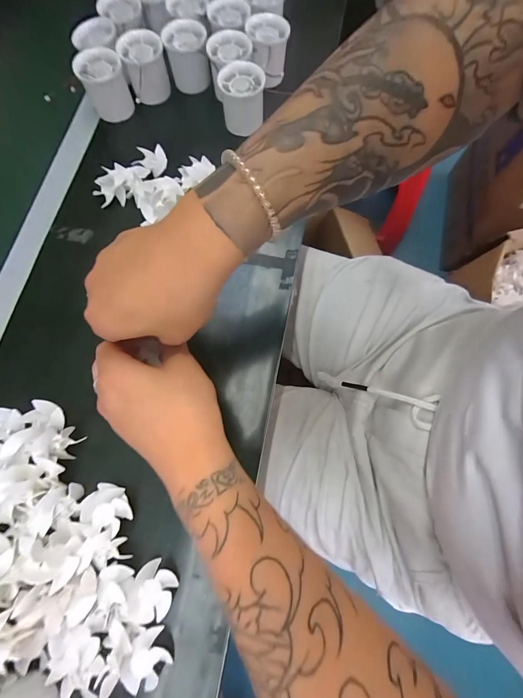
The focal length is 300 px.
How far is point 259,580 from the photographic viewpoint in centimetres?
15.8

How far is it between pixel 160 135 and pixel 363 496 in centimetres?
58.8

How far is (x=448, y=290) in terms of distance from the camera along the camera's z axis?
0.423m

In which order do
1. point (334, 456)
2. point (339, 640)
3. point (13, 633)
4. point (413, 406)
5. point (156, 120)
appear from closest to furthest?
point (339, 640), point (13, 633), point (413, 406), point (334, 456), point (156, 120)

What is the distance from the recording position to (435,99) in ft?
0.512

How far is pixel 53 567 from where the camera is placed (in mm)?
237

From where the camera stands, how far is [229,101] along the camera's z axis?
0.357 meters

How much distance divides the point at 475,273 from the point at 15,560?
1002mm

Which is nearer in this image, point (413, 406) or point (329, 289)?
point (413, 406)

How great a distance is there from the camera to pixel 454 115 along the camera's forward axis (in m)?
0.164

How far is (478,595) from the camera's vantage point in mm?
258

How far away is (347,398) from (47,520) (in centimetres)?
34.6

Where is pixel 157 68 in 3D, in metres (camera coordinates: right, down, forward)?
(-0.130, -0.351, 0.371)

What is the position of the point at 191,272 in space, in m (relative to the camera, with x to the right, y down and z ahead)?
(-0.041, -0.045, 0.175)

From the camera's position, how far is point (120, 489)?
0.275 metres

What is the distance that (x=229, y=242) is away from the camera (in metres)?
0.167

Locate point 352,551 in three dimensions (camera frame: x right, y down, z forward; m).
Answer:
(0.109, 0.242, 0.354)

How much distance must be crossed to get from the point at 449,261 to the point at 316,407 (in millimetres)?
1036

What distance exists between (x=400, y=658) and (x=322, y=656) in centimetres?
4.9

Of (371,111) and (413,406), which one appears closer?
(371,111)

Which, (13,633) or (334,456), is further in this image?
(334,456)

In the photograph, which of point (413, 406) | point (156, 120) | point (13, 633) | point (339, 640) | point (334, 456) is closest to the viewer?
point (339, 640)

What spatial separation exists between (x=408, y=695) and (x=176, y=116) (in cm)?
62.5
